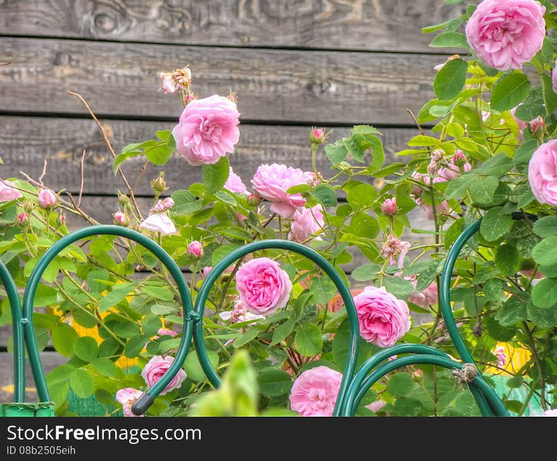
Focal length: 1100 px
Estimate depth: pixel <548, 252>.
103.2 centimeters
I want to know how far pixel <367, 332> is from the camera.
110.5 centimeters
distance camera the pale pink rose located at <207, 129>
115.1 centimeters
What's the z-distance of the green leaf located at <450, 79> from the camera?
117.3 centimeters
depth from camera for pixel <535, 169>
105.3 centimeters
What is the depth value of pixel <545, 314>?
112.8 centimeters
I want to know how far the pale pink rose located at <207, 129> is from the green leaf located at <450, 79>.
26.4 centimeters
